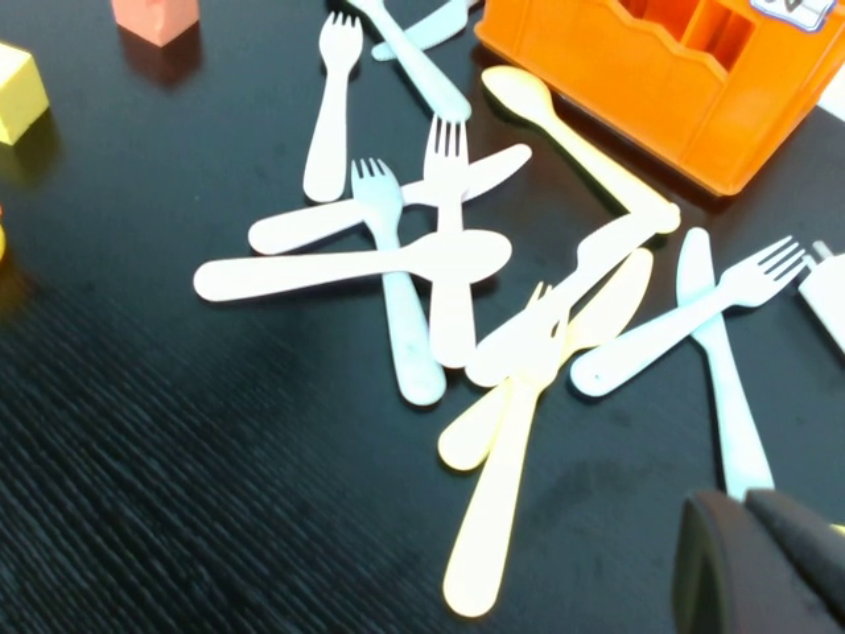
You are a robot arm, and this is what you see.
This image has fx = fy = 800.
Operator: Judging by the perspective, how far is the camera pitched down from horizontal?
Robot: 55 degrees
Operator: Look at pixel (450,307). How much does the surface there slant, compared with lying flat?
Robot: 6 degrees
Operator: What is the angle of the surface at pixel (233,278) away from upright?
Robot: 84 degrees
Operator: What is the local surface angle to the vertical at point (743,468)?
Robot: 85 degrees
